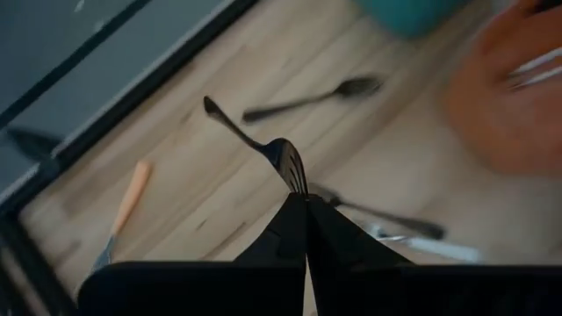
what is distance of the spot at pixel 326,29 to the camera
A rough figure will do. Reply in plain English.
It's roughly 17 inches from the lens.
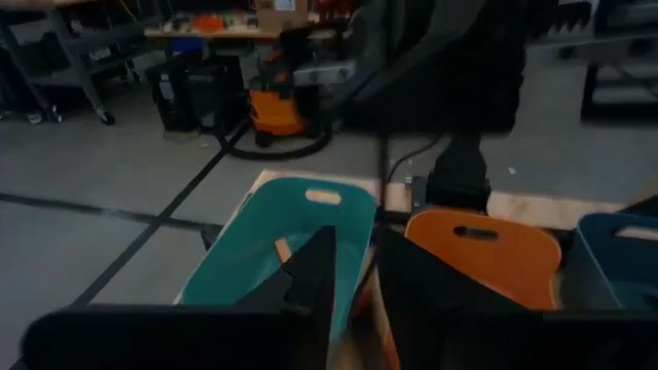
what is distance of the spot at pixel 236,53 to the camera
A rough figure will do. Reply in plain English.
It's roughly 111 inches from the lens.
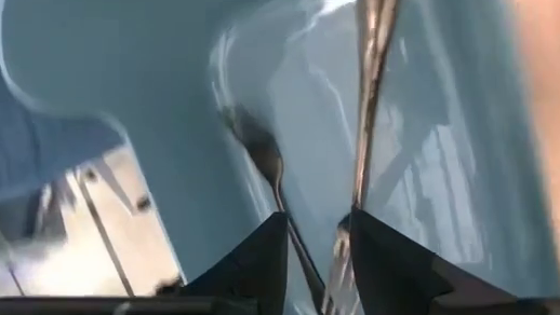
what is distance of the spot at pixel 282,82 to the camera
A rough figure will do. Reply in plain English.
It's roughly 8 inches from the lens.
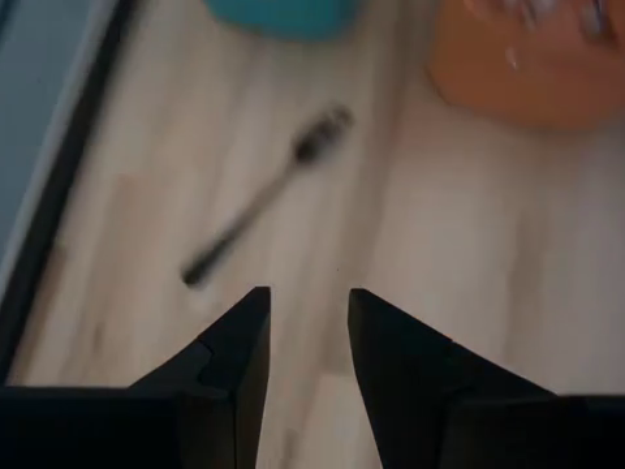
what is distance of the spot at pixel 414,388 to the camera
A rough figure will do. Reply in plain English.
It's roughly 3 inches from the lens.
